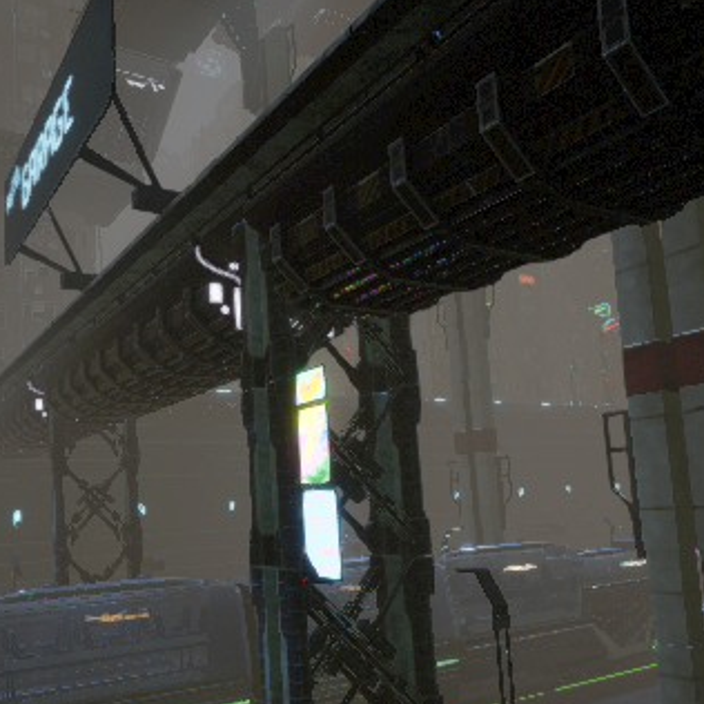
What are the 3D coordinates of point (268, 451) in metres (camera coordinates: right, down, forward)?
(-1.45, 1.70, 11.85)

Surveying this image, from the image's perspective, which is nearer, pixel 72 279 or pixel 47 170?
pixel 47 170

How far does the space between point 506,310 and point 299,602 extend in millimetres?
67130

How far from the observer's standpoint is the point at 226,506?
39.8m

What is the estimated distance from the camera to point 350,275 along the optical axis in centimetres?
1056

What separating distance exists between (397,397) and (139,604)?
1462 cm

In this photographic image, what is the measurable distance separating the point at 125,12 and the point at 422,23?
28.8 m

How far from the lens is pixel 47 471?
1328 inches

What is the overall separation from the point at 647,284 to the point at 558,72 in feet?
36.5

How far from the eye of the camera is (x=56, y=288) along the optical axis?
46008 mm

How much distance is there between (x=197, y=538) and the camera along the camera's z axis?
3798 centimetres

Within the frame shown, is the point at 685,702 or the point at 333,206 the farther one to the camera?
the point at 685,702

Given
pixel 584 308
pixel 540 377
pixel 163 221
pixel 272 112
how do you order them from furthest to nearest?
pixel 584 308 > pixel 540 377 > pixel 163 221 > pixel 272 112

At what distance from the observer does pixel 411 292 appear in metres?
11.5

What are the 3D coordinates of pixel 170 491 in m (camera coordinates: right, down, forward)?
(-10.14, 7.76, 37.84)

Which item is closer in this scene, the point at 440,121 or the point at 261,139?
the point at 440,121

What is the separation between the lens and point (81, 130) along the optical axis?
37.4 feet

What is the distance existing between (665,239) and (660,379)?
10.00ft

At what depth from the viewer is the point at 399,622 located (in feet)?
42.0

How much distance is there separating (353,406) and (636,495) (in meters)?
31.1

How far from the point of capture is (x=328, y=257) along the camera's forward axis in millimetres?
10540

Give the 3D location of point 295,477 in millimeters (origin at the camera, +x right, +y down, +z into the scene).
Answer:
(-941, 2023, 11141)

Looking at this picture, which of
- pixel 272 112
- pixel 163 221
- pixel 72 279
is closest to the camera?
pixel 272 112
